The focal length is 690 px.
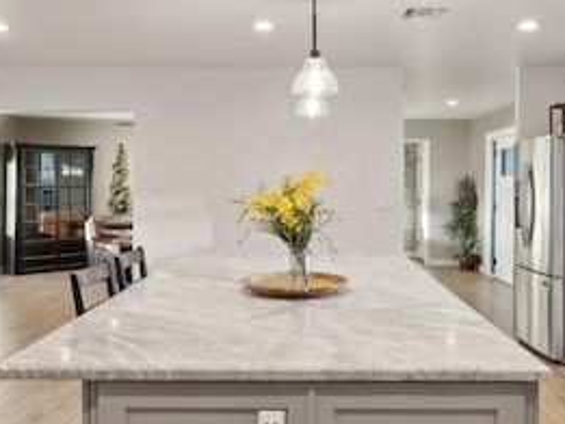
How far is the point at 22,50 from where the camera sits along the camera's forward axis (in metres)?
5.28

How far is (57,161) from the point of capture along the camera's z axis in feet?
33.8

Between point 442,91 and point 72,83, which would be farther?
point 442,91

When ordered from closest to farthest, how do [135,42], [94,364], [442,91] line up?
[94,364], [135,42], [442,91]

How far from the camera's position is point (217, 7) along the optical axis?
3.92 m

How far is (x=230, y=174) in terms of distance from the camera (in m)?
5.94

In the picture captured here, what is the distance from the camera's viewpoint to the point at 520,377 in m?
1.81

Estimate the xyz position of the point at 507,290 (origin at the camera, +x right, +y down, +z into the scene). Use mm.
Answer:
(2760, 959, 8399)

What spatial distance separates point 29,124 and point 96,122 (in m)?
1.00

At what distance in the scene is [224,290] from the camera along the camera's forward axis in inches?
120

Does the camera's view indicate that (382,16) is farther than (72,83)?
No

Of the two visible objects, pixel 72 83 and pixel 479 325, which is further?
pixel 72 83

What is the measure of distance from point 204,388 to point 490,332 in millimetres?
933

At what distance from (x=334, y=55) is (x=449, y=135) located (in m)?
5.70

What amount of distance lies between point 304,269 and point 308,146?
3.11 m

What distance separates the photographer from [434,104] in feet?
28.0

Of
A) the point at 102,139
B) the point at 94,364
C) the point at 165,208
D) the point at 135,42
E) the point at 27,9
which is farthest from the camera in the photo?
the point at 102,139

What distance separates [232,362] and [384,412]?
1.42ft

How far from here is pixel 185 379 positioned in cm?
188

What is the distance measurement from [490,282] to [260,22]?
6.00m

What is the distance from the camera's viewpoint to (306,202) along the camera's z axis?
278 cm

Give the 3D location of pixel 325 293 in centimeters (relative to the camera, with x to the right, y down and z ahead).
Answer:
(18, 33, 284)

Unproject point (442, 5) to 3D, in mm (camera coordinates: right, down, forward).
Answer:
(913, -1177, 3844)
